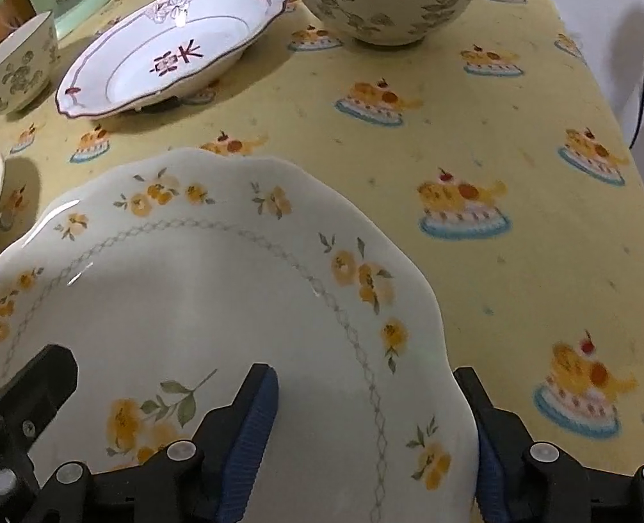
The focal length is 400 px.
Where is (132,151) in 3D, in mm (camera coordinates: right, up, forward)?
(-114, 65, 210)

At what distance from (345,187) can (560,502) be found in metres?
0.142

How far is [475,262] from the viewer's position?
0.464 ft

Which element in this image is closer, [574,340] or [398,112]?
[574,340]

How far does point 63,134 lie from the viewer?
244 millimetres

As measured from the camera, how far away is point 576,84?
0.185 metres

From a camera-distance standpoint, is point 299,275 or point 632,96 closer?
point 299,275

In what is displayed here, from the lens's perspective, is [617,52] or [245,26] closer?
[245,26]

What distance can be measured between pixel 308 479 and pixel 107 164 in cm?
20.6

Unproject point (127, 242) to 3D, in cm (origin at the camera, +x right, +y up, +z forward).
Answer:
(-8.2, 0.8, 15.1)

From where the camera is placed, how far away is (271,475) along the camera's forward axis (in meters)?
0.110

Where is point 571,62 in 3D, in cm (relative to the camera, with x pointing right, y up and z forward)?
(15.9, 13.4, 19.6)

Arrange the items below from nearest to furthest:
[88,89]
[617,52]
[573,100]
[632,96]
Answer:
1. [573,100]
2. [88,89]
3. [632,96]
4. [617,52]

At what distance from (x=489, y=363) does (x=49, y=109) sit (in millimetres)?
384

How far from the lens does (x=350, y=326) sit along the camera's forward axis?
0.117 metres

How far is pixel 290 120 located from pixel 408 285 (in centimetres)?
12.8

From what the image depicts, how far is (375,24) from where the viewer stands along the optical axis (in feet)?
0.583

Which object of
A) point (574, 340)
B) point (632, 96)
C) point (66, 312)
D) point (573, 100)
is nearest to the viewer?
point (574, 340)

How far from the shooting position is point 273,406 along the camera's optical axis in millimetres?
113

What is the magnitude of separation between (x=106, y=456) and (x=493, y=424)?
0.441 ft

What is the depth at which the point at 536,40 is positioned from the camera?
210 mm

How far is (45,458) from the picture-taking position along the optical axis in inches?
4.71

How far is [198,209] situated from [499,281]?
0.117m
